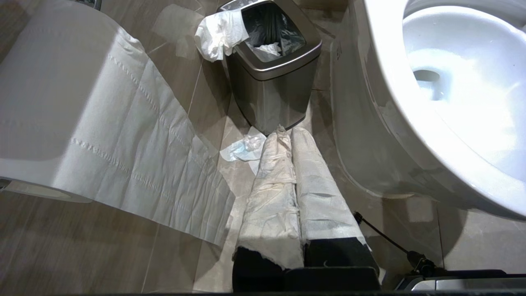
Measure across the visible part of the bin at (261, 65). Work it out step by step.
Actual size ≈ 22.6 cm
Endpoints: (224, 69), (317, 61)
Size in the image = √((317 − 224)² + (69 − 61)²) = 93 px
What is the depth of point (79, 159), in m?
0.14
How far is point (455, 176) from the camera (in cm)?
31.9
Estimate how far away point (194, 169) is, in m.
0.31
